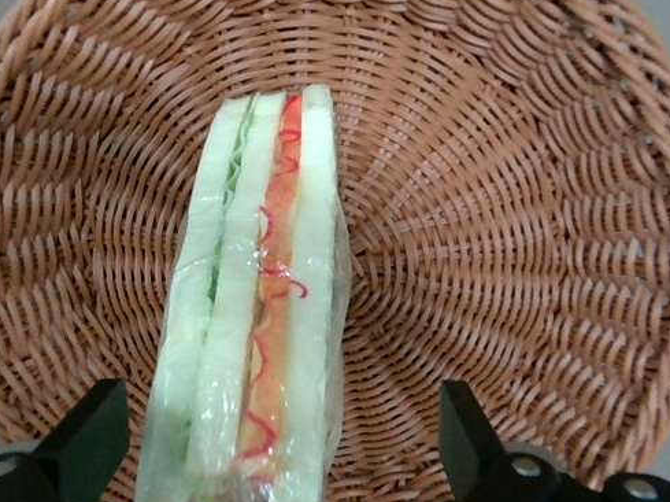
What move in the plane perpendicular to the gripper's axis makes the tool tip face the basket @ <529, 226> head-on in centimeters? -> right 10.1; up 3.7
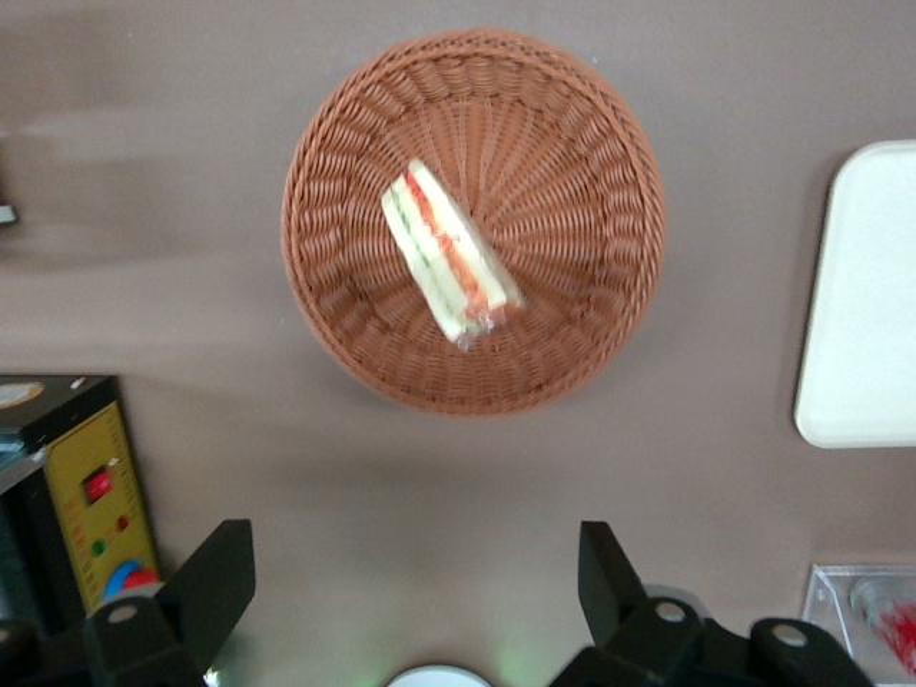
What move in the plane perpendicular to the gripper's axis makes the tool tip face the sandwich @ <445, 258> head-on in centimeters? -> right 0.2; up 7.8
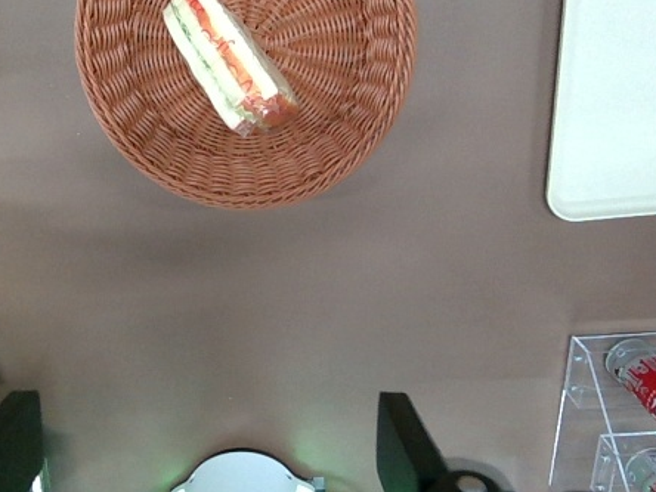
What move in the plane perpendicular to the gripper's axis makes the tool tip face the basket @ <246, 28> head-on in centimeters? -> right 0.5; up 15.7
